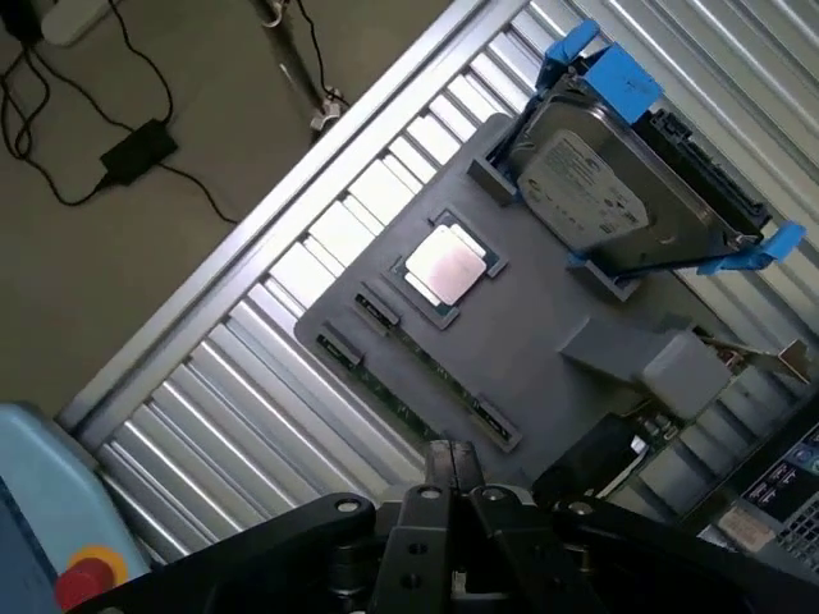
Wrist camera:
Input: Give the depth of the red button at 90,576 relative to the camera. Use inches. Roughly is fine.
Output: 12 inches
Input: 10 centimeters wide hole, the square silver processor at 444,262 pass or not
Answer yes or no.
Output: yes
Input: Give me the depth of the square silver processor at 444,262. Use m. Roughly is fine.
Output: 0.33 meters
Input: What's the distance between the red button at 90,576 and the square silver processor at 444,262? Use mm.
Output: 287 millimeters
